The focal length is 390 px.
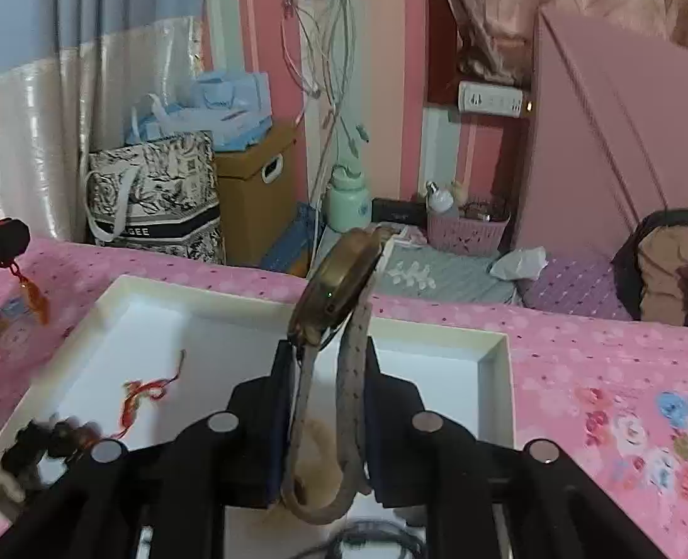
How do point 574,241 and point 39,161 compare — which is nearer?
point 39,161

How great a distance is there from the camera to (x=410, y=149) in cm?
87.9

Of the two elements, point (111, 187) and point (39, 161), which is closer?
point (39, 161)

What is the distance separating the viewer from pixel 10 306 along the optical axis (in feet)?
0.981

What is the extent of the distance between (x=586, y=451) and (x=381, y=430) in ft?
0.723

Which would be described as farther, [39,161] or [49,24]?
[39,161]

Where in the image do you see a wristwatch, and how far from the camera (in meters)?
[337,288], 0.103 meters

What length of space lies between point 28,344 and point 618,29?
1.073 m

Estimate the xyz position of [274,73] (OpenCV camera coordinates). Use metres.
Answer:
(-0.165, -0.493, 0.826)

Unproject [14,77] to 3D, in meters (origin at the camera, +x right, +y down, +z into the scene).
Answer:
(-0.461, -0.272, 0.336)

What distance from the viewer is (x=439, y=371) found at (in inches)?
10.94

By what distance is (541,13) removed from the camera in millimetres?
556

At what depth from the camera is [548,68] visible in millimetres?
598

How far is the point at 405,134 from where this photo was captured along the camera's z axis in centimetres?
85.8

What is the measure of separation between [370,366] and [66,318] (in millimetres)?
343

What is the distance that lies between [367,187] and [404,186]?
0.303 ft

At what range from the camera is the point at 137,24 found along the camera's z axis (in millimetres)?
596

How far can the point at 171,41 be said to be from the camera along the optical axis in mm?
763

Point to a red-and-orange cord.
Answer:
[145, 392]
